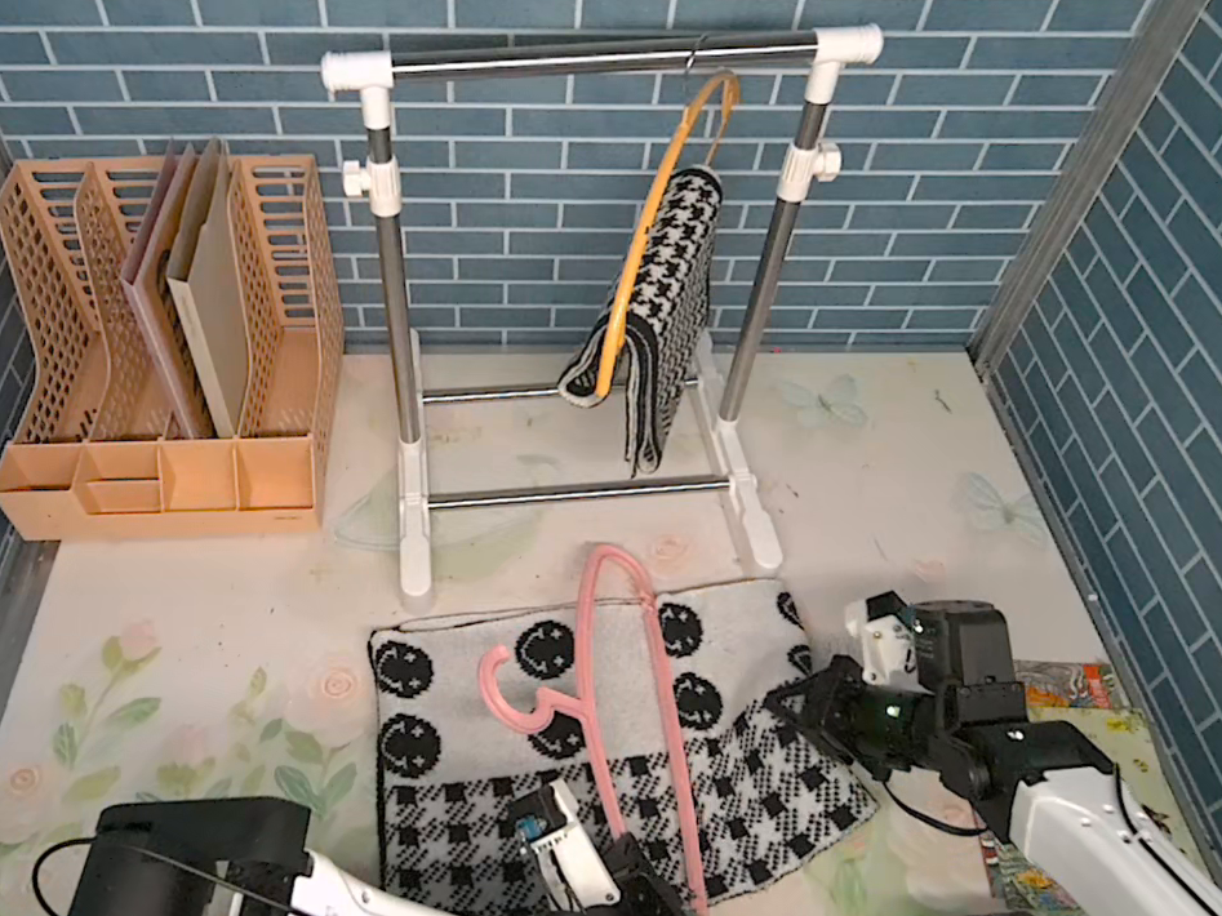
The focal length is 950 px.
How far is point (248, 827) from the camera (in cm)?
44.5
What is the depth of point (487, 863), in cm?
81.2
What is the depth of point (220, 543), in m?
1.05
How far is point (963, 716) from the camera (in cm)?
66.4
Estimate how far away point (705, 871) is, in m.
0.80
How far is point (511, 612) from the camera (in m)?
0.97
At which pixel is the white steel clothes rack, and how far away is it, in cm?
(758, 532), 101.2 cm
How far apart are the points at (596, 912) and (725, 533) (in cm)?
48.5
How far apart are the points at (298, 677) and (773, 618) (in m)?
0.48
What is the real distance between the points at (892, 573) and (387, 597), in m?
0.55
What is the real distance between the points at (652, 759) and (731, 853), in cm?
10.3
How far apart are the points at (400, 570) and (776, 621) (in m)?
0.38
